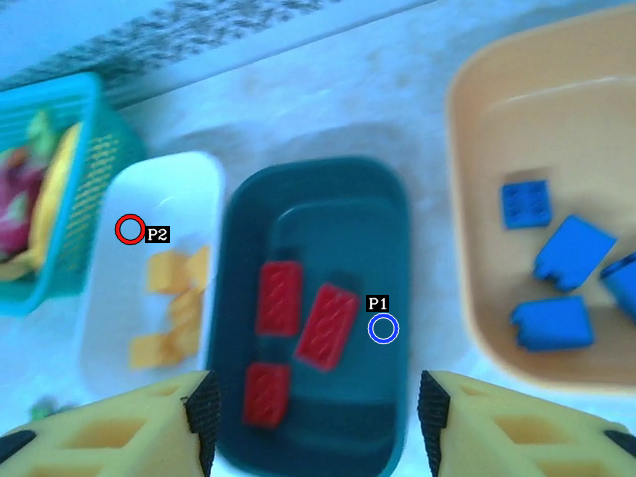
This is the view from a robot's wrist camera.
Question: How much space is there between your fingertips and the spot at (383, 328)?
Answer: 0.247 metres.

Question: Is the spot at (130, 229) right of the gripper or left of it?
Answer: Left.

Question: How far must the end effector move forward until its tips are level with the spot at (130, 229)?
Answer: 0.343 metres.

